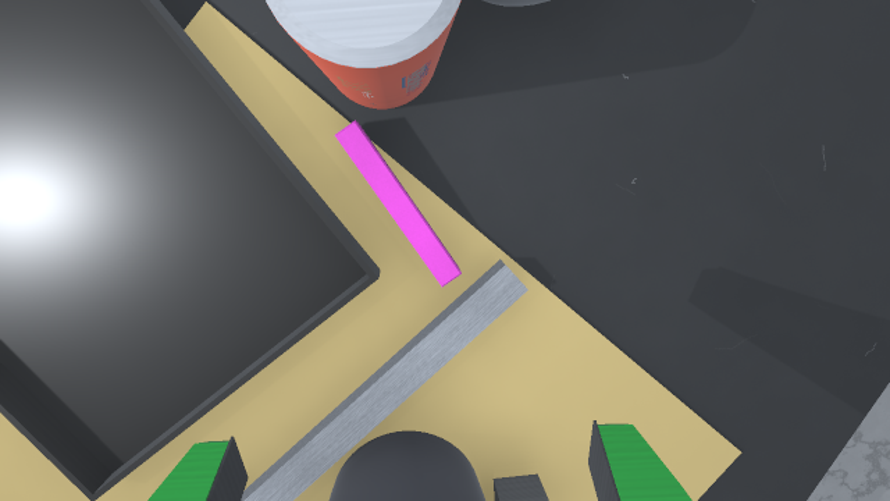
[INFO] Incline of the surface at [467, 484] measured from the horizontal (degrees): 87
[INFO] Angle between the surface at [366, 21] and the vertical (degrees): 90
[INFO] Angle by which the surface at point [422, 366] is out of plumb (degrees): 90
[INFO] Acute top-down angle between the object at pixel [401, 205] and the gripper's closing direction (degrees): 58
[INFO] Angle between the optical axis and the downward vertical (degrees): 10
